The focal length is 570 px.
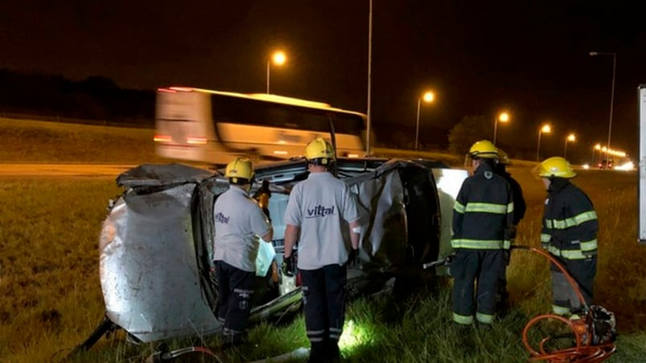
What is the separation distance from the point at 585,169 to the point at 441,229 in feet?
116

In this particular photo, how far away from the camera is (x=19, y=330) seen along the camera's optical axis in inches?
267

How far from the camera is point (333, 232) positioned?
13.6ft

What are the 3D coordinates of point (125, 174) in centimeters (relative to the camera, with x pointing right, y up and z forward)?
(-172, 6, 490)

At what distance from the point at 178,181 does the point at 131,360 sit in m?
1.52

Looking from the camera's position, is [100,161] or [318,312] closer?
[318,312]

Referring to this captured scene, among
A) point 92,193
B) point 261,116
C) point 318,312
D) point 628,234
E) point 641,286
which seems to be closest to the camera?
point 318,312

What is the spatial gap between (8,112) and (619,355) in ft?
194

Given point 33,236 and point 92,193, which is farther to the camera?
point 92,193

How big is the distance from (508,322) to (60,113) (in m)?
69.7

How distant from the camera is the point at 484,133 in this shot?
57125 mm

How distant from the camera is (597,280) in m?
6.61

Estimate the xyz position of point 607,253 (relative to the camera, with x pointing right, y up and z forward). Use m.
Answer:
(3.88, -0.98, 7.71)

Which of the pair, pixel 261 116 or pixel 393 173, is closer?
pixel 393 173

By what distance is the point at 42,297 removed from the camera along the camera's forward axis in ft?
26.2

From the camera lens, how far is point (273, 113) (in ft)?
67.0

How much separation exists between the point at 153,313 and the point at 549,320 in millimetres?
3396

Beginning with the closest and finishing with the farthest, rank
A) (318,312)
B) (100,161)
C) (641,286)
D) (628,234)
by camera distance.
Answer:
1. (318,312)
2. (641,286)
3. (628,234)
4. (100,161)

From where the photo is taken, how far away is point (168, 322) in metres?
4.72

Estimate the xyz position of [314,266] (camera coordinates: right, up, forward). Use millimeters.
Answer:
(-65, -625, 4164)

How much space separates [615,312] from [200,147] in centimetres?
1400

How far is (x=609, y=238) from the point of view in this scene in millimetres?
8680

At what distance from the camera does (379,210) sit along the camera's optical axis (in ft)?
17.0
